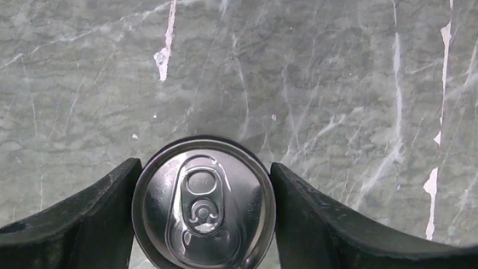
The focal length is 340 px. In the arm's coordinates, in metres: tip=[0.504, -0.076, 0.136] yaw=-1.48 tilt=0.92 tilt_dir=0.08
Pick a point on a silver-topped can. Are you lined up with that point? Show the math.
Silver-topped can: pixel (204, 211)
Spot straight below the gripper: (213, 169)
Error right in the picture ≈ -0.003 m
Error up in the picture ≈ -0.014 m
Picture right, in the arm's axes = (cos(yaw), sin(yaw)) = (cos(-1.48), sin(-1.48)) = (0.091, -0.996)
Picture up, in the arm's axes = (-sin(yaw), cos(yaw)) = (0.996, 0.091)
Move = error right · picture right + error up · picture up = -0.003 · (0.091, -0.996) + (-0.014) · (0.996, 0.091) = (-0.014, 0.002) m
Target = tip + move = (0.504, -0.076) + (-0.014, 0.002) = (0.490, -0.074) m
Distance to move = √((-0.014)² + 0.002²) = 0.014 m
Lined up (within 0.02 m)? 0.014 < 0.02, so yes
